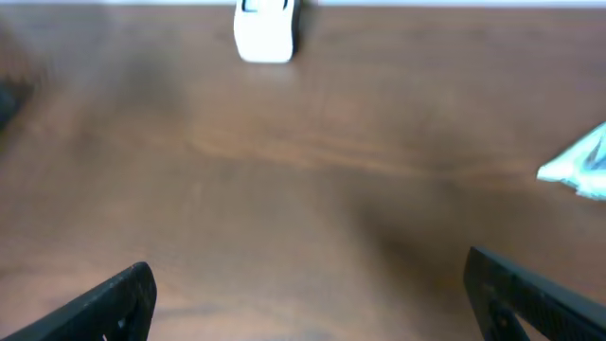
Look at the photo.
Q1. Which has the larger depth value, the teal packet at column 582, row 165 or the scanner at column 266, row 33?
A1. The scanner

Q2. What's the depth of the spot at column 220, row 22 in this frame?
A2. Approximately 55.9 centimeters

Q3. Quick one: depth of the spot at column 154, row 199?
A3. Approximately 37.9 centimeters

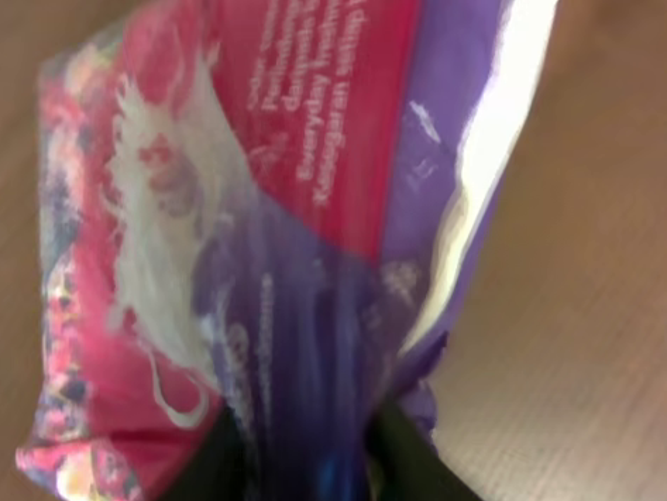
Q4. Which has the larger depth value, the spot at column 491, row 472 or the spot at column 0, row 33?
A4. The spot at column 0, row 33

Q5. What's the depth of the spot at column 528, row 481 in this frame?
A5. Approximately 23.0 centimeters

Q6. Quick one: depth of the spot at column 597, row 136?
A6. Approximately 23.8 centimeters

